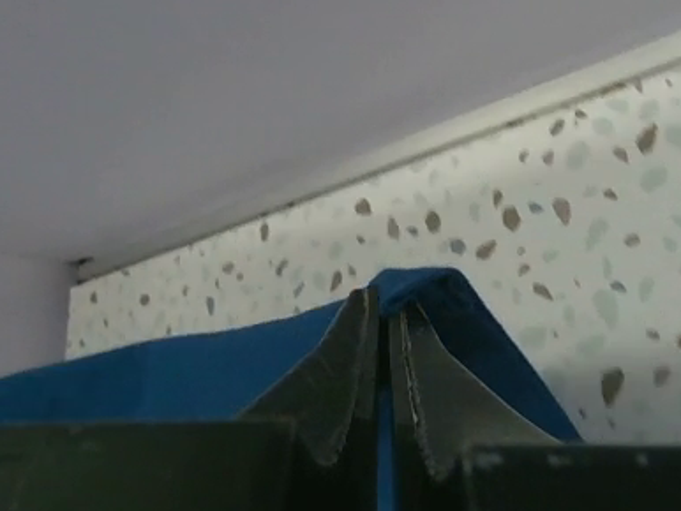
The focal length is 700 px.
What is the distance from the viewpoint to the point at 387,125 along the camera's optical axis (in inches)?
23.00

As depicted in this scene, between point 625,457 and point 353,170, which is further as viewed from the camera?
point 353,170

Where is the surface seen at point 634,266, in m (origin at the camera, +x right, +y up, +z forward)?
(0.191, -0.008, 0.439)

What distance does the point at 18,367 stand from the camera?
906mm

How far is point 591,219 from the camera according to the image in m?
0.464

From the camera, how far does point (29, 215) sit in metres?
0.768

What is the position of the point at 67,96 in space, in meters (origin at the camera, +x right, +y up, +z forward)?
(-0.199, 0.118, 0.518)

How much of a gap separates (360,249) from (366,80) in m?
0.154

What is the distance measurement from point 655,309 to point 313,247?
0.314 metres

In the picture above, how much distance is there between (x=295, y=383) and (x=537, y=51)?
44.5 centimetres

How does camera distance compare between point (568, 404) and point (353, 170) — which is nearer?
point (568, 404)

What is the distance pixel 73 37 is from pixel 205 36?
0.083 m

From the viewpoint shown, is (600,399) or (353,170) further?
(353,170)

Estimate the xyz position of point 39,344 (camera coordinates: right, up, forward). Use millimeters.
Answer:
(-388, -114, 931)

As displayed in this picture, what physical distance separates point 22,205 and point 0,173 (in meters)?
0.088

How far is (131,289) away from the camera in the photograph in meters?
0.837

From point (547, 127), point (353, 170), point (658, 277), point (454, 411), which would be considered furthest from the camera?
point (353, 170)

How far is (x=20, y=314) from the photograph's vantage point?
3.025 ft

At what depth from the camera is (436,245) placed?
0.548 meters

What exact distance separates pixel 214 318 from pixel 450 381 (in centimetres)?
64.7

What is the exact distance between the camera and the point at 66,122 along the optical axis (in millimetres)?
557

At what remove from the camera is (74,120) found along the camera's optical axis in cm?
55.7

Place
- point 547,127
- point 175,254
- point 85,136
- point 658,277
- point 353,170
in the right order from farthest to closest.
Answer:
1. point 175,254
2. point 353,170
3. point 85,136
4. point 547,127
5. point 658,277
